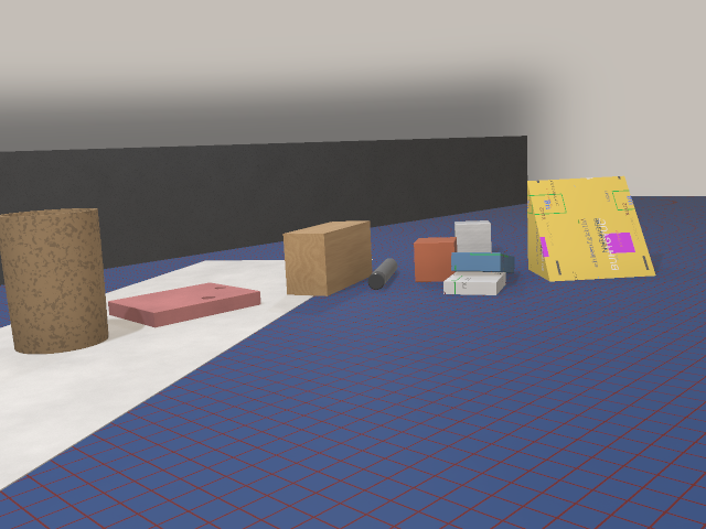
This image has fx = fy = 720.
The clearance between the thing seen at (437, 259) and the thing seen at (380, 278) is 3 centimeters.
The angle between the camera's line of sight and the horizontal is 9°.
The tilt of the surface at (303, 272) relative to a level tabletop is 90°.
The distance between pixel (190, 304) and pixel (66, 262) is 13 centimeters.
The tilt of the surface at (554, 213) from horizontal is 51°.
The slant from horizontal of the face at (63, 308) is 89°.
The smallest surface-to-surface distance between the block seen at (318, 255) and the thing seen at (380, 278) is 1 centimeter.
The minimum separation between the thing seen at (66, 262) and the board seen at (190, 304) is 4 centimeters.
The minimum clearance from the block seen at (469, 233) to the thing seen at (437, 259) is 16 centimeters.
